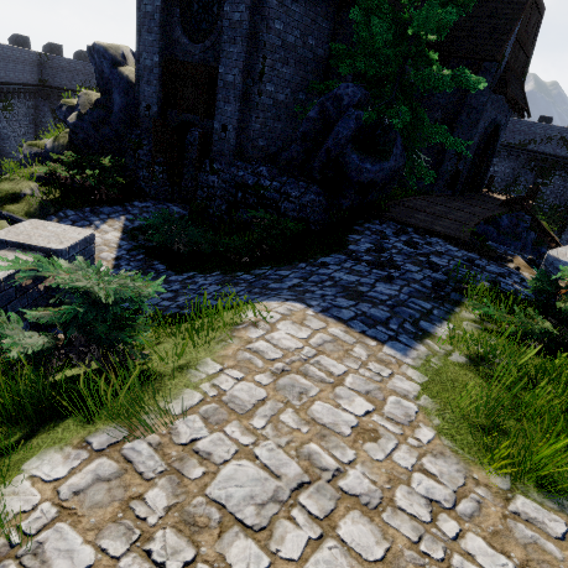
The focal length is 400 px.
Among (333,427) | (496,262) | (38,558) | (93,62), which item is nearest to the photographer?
(38,558)

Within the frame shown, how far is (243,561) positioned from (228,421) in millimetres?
1141

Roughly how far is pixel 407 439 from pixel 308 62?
1263 centimetres

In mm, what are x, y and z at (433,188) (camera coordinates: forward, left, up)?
(20656, -7767, 4821)

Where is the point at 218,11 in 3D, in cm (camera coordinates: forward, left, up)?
(1246, 190, 794)

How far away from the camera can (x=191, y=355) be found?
413 cm

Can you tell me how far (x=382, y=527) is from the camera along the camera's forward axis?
2495 millimetres

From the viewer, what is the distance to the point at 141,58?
1431 centimetres

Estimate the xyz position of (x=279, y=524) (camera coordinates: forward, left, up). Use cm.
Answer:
(241, 3, -154)

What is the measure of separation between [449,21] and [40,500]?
12681 millimetres

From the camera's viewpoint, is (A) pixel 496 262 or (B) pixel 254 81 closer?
(A) pixel 496 262

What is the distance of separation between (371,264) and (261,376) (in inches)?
191

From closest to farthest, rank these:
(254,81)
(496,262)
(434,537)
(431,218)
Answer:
1. (434,537)
2. (496,262)
3. (254,81)
4. (431,218)

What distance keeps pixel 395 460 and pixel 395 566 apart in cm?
88

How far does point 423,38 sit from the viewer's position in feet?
40.9

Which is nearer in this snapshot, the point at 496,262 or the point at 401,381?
the point at 401,381

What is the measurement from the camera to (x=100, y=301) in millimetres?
3966

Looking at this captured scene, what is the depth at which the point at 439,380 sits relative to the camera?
14.2 ft

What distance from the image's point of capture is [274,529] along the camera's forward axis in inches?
93.7

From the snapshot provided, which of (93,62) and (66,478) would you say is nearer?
(66,478)

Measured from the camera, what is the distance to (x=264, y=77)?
11.7 m

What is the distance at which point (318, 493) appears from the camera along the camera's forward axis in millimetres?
2669

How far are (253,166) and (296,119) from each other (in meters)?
2.48
